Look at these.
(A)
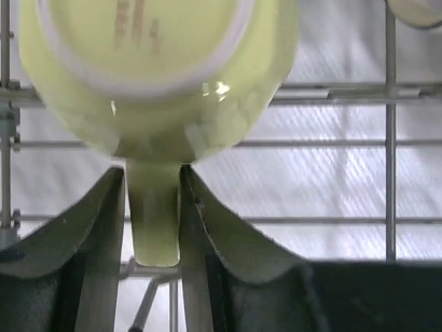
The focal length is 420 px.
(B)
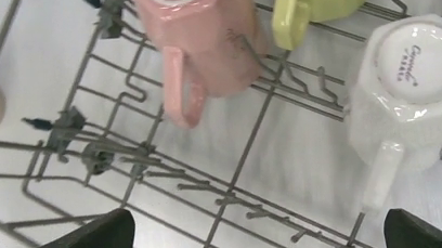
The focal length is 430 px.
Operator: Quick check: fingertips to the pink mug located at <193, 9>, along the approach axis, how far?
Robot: 15 centimeters
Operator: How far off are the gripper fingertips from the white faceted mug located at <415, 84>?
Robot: 12 centimeters
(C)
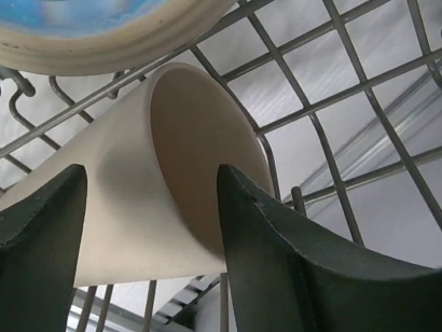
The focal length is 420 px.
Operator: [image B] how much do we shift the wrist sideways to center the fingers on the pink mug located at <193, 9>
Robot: left 4 centimeters
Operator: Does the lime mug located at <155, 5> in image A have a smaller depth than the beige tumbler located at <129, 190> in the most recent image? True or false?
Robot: true
